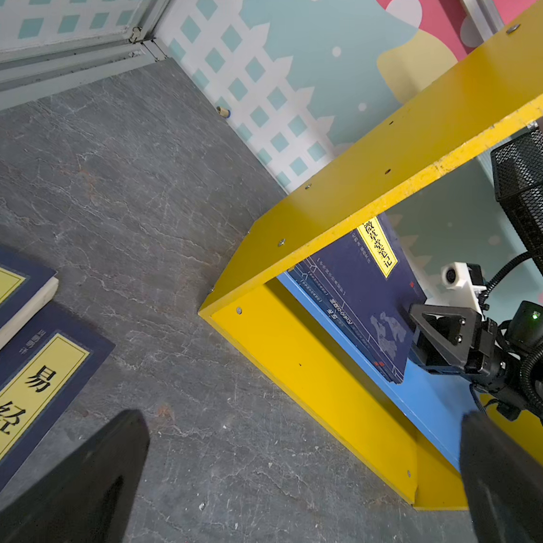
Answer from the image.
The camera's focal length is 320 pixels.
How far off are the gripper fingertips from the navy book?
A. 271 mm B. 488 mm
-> A
